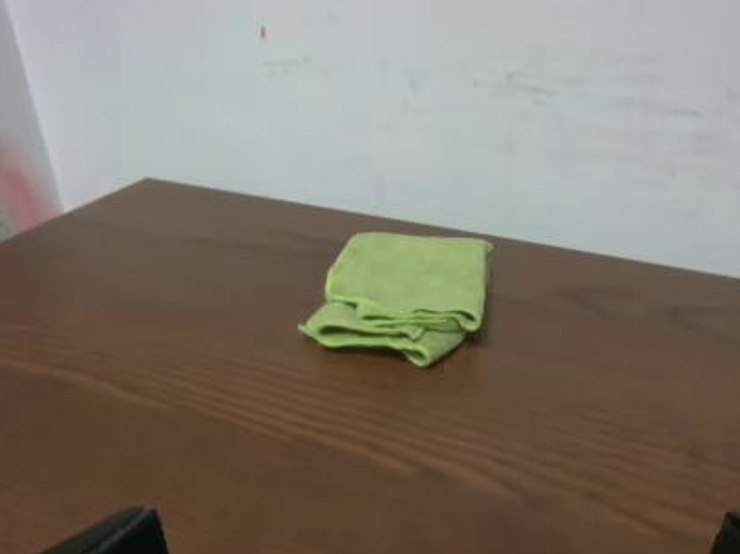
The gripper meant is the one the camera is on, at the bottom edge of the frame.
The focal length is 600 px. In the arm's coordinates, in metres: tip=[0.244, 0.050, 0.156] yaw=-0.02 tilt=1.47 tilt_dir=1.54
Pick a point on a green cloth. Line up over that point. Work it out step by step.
Green cloth: pixel (406, 280)
Spot straight below the gripper: below the picture
Offset right in the picture ≈ -0.011 m
Offset up in the picture ≈ 0.340 m
Picture right, in the arm's axes = (cos(yaw), sin(yaw)) = (cos(-0.02), sin(-0.02)) = (1.000, -0.020)
Picture up, in the arm's axes = (-sin(yaw), cos(yaw)) = (0.020, 1.000)
Move = offset right · picture right + offset up · picture up = -0.011 · (1.000, -0.020) + 0.340 · (0.020, 1.000) = (-0.004, 0.340) m
New position = tip + move = (0.244, 0.050) + (-0.004, 0.340) = (0.240, 0.390) m
Length of the move = √((-0.004)² + 0.340²) = 0.340 m
Lined up already (within 0.02 m)? 0.340 ≥ 0.02, so no
